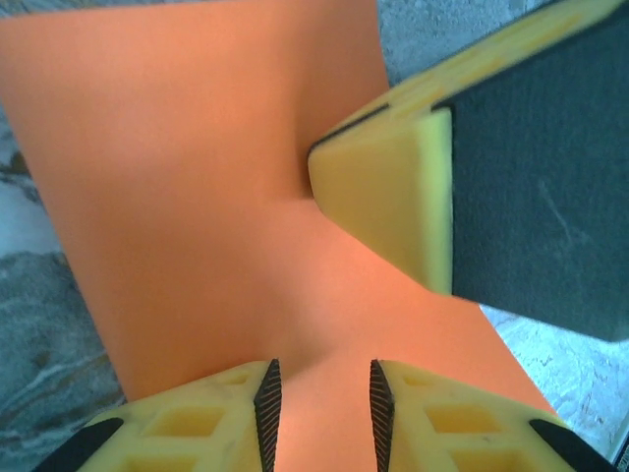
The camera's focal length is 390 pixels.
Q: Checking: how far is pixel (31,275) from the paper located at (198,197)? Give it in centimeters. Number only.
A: 3.1
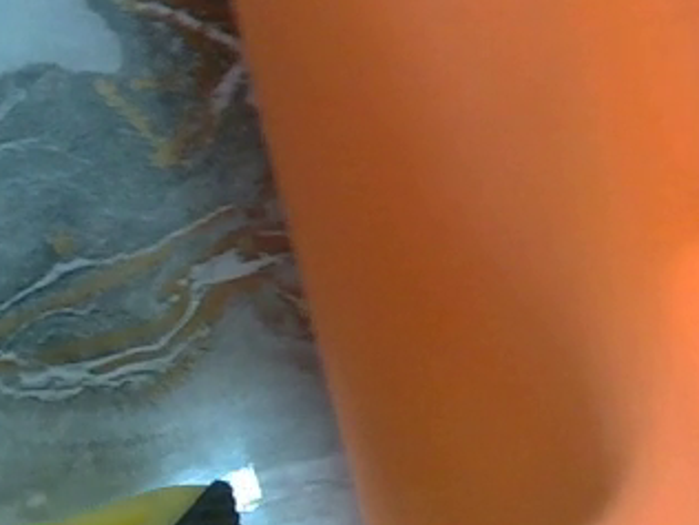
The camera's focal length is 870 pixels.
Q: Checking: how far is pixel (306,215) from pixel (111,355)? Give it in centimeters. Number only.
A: 2.7
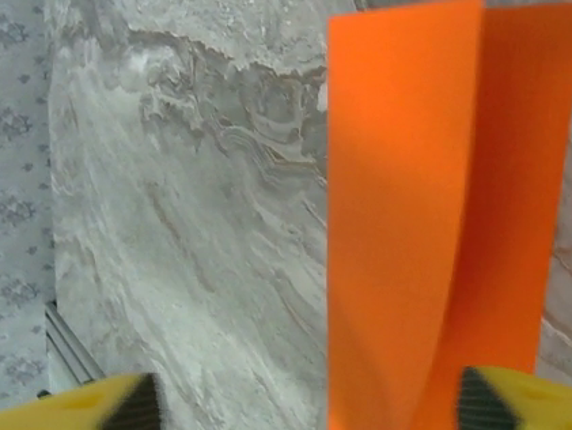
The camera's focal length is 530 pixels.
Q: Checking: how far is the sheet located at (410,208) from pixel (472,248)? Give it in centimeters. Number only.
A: 2.4
